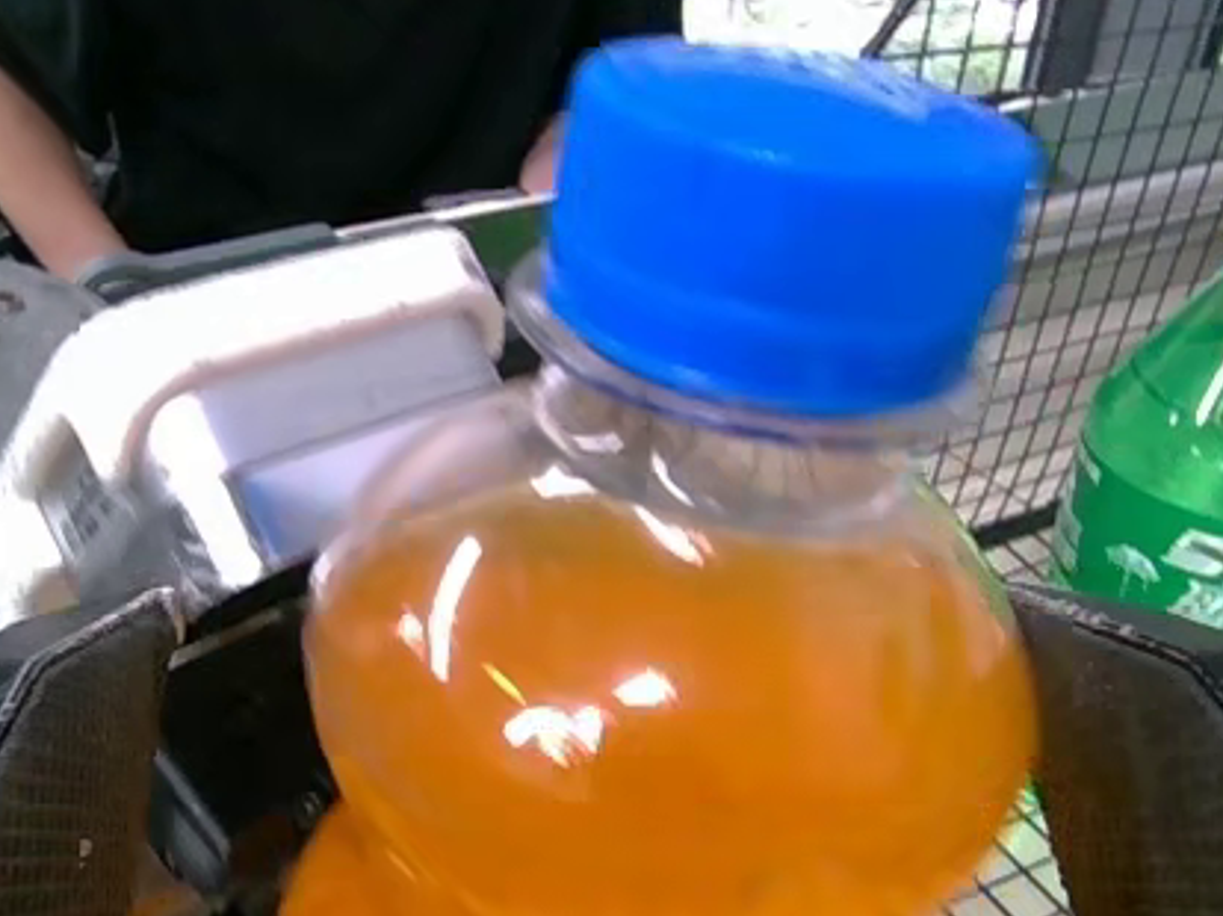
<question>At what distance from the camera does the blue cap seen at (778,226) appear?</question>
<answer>~0.063 m</answer>
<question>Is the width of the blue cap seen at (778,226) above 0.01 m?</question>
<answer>yes</answer>
